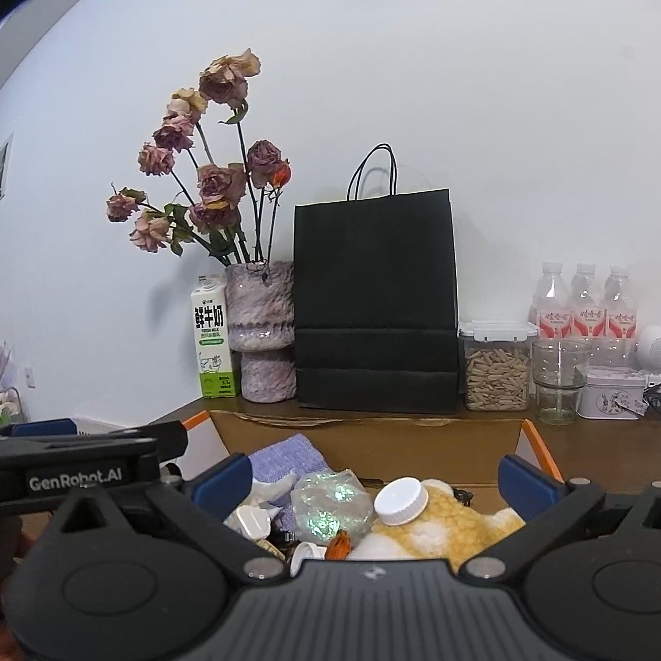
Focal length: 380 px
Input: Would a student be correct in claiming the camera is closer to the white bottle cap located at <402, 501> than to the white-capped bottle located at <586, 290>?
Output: yes
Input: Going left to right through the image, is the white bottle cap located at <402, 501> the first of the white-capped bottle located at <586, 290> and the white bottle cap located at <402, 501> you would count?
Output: yes
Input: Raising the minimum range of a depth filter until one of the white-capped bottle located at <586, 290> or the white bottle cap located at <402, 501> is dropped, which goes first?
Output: the white bottle cap
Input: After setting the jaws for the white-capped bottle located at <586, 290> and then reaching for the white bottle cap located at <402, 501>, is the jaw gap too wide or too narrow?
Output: too wide
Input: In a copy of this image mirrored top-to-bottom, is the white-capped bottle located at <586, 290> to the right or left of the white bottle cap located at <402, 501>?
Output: right
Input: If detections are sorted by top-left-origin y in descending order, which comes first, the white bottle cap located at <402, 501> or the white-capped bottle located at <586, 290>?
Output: the white bottle cap
